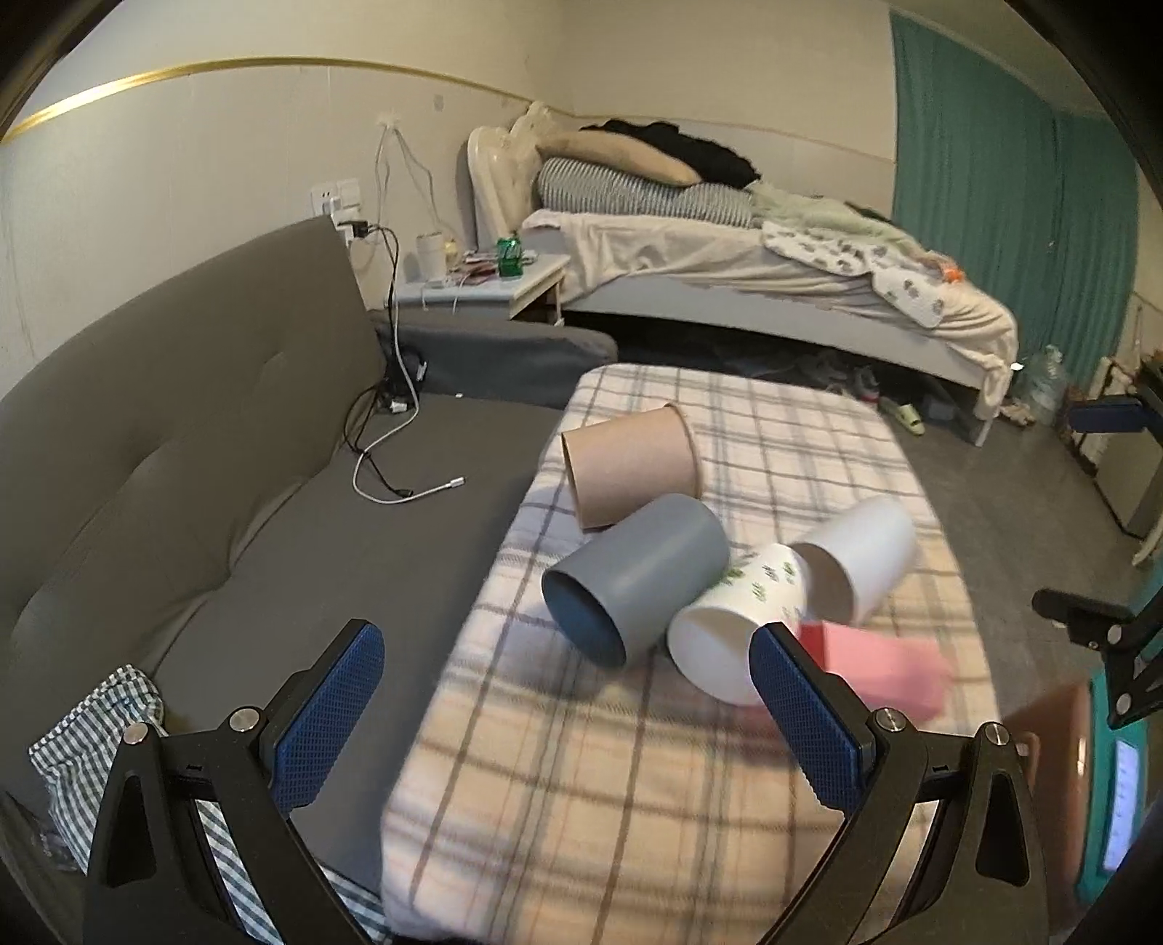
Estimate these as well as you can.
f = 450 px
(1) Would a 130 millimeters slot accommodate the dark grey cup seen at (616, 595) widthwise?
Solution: yes
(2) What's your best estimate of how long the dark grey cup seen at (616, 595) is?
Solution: 116 millimeters
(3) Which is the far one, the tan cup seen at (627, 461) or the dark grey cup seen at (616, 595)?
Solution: the tan cup
